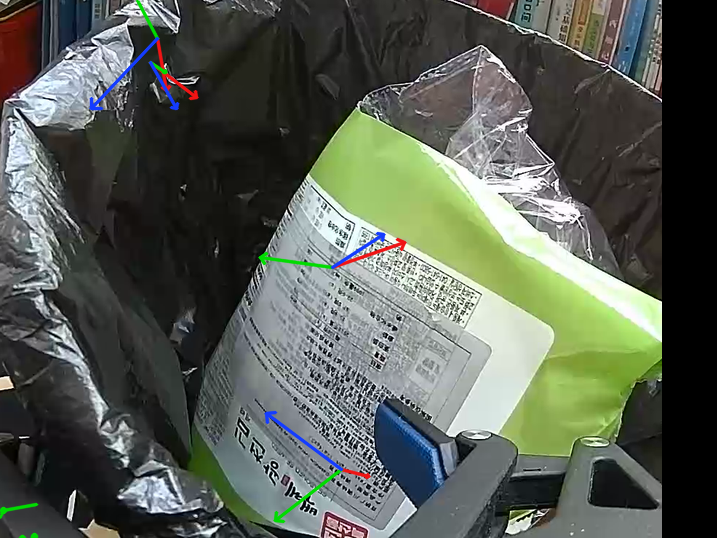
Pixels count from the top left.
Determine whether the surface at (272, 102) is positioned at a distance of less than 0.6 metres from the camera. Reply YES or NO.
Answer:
YES
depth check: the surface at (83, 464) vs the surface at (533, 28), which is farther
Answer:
surface at (533, 28)
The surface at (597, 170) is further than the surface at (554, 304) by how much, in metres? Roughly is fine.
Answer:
0.11
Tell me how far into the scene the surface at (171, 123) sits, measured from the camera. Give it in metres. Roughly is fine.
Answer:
0.19
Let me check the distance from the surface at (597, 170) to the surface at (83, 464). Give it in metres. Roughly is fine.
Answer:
0.25
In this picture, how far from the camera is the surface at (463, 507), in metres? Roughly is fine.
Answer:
0.08
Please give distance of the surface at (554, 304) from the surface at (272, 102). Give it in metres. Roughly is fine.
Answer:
0.16
